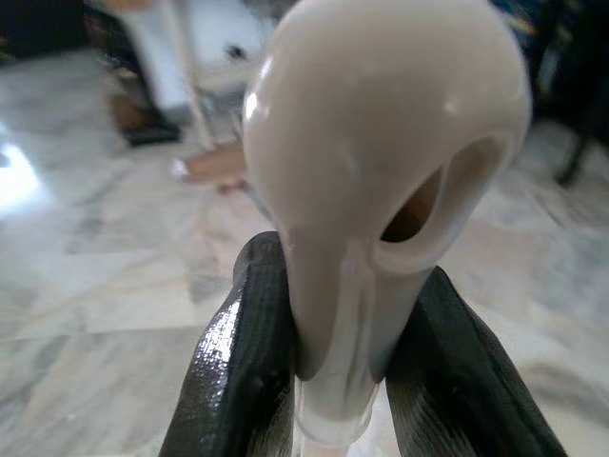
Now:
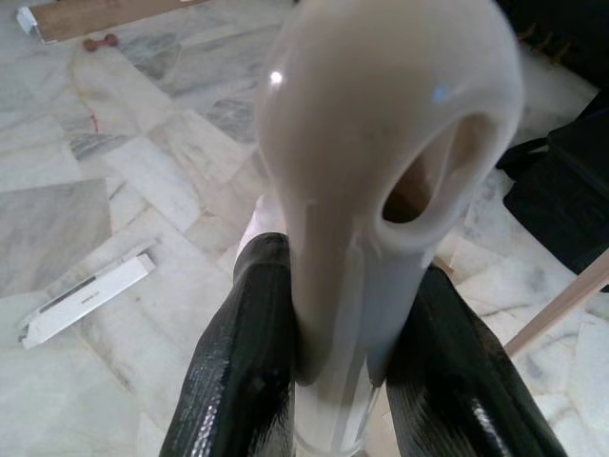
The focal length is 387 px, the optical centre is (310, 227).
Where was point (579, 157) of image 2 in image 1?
out of view
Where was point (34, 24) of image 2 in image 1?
[184, 173]
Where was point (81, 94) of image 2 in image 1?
[208, 235]
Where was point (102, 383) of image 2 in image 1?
out of view
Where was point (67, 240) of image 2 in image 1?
[166, 394]
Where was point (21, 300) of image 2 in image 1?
out of view
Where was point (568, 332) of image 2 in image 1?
out of view
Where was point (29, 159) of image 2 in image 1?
[152, 298]
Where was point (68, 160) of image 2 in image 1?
[185, 302]
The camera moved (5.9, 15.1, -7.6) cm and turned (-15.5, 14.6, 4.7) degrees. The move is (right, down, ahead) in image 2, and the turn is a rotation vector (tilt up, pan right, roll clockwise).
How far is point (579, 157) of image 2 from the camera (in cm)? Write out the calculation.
Match in image 1: out of view, so can't triangulate
Depth by eye ≈ 84.3 cm
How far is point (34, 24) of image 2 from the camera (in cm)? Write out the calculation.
Match in image 1: (184, 173)
Lens distortion: small
With the camera's turn undone = (184, 173) rotated by (15.5, -14.6, -4.7) degrees = (35, 61)
Shift in y = 61 − 24 = 37 px
Pixels from centre = 61 − 227 = -166 px
Depth = (focal length × move down − pixels from centre × move ahead) ÷ shift = (387 × 15.1 − (-166) × (-7.6)) ÷ 37 = (5843.7 − 1261.6) ÷ 37 = 4582.1 ÷ 37 = 123.8 cm
